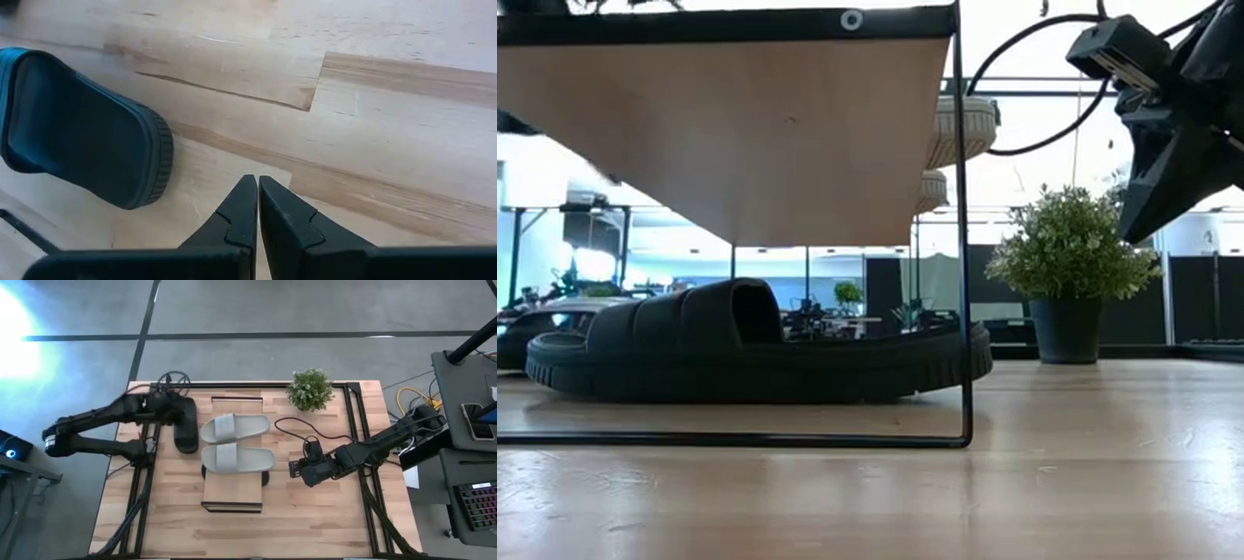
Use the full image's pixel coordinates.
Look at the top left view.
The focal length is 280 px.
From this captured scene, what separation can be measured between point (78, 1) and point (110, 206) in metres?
0.221

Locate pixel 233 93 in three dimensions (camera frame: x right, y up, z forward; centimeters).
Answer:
(-1.2, 3.7, 22.4)

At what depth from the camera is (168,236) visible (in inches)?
9.37

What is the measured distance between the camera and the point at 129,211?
0.255m

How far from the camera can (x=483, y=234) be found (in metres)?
0.161

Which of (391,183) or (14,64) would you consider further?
(14,64)

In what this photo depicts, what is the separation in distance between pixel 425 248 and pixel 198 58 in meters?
0.225

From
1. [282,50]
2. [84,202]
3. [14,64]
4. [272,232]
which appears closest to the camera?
[272,232]

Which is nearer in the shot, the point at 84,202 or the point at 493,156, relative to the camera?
the point at 493,156

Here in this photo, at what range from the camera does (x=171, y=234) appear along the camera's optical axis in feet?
0.779

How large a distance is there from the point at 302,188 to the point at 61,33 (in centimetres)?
30.8

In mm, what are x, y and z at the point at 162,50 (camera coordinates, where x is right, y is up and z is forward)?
(-78, 80, 252)

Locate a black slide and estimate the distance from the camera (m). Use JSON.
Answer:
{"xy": [72, 126], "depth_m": 0.247}

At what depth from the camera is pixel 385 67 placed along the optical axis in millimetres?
184

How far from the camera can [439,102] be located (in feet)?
0.565

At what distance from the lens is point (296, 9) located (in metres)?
0.209

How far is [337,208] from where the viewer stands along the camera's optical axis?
19.0 centimetres

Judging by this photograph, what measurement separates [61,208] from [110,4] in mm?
218
